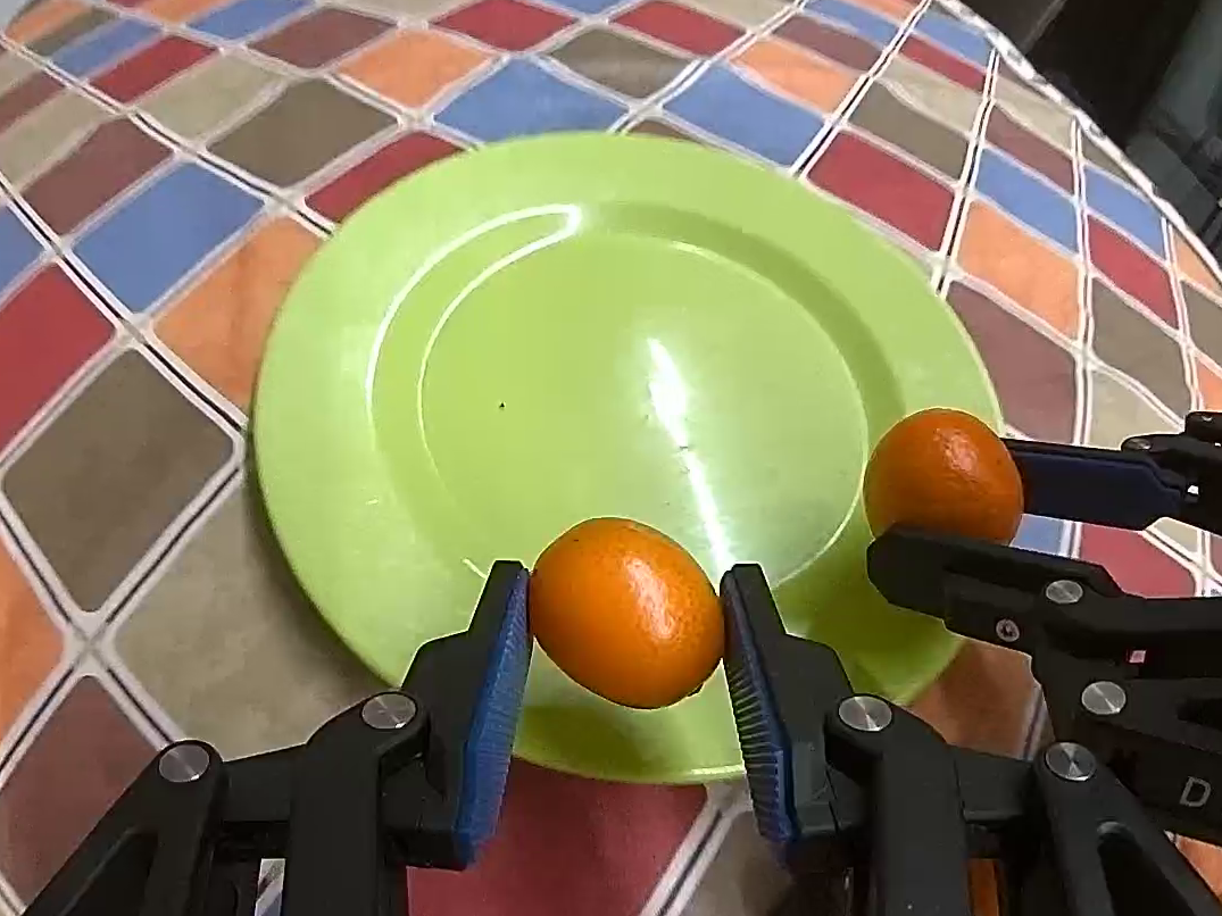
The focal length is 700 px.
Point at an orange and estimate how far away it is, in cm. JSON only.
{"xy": [623, 609], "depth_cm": 10.2}
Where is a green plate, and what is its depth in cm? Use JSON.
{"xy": [554, 333], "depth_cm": 21.0}
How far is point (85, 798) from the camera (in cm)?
11.2
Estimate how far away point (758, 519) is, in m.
0.183
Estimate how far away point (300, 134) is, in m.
0.262
